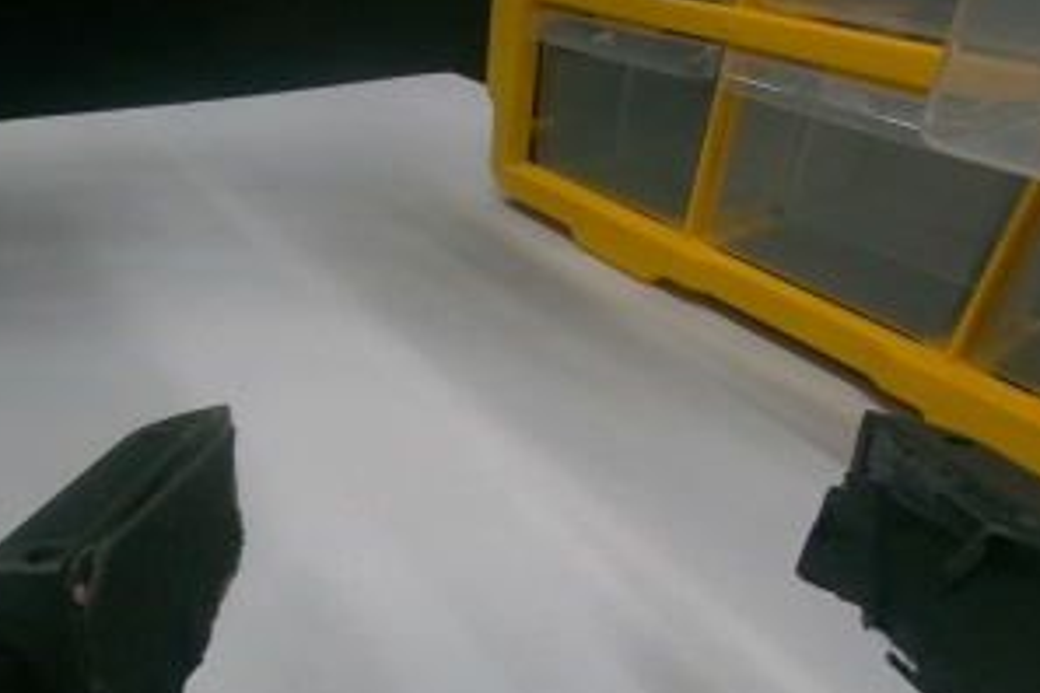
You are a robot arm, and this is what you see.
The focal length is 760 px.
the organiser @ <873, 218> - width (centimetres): 10.8
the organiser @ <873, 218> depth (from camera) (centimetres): 28.0
